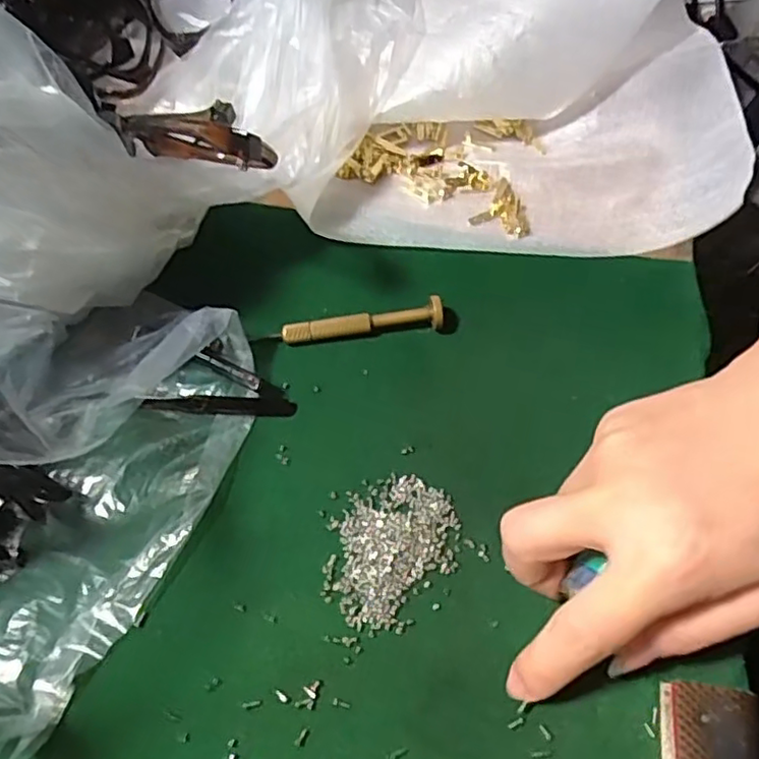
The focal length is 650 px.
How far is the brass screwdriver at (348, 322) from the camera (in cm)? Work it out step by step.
Edges: (251, 339), (445, 317)
Physical span parallel to the image plane: about 9.0 cm
Span in the image = sqrt((445 - 251)^2 + (339 - 317)^2) = 195 px
Depth = focal length * physical span / span in the image = 650 * 9.0 / 195 = 30.0 cm
